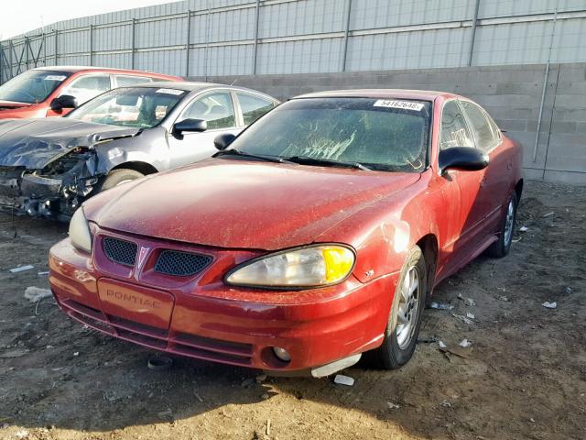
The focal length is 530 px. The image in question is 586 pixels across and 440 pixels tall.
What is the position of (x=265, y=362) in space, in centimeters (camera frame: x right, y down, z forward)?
(-12, 61, 229)

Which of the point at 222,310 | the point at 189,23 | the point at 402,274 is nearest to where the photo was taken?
the point at 222,310

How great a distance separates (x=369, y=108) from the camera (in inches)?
148

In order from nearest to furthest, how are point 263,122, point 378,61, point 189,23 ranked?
1. point 263,122
2. point 378,61
3. point 189,23

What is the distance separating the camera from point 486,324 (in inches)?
146

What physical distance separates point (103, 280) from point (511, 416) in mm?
2030

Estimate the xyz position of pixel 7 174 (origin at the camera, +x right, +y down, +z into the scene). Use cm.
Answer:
(-266, -42, 498)

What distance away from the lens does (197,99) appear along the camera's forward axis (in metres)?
5.89

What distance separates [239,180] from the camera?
3033 millimetres

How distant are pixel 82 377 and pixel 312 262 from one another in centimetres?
137

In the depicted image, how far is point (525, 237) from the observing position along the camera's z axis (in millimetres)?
6254

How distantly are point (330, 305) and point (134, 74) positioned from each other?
286 inches

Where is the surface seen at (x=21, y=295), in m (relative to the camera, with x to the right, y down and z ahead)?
(-1.90, 0.53, 3.73)

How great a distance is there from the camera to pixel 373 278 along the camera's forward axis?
2.44 metres

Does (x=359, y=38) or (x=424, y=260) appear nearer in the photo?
(x=424, y=260)

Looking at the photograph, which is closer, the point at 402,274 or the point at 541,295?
the point at 402,274

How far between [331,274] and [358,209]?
455mm

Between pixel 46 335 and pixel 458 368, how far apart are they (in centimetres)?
242

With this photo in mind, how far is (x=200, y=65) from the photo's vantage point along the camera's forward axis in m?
17.2

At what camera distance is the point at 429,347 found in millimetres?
3271

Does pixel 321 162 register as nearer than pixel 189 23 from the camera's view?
Yes

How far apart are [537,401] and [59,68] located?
319 inches

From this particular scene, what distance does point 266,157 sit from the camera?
3.59m
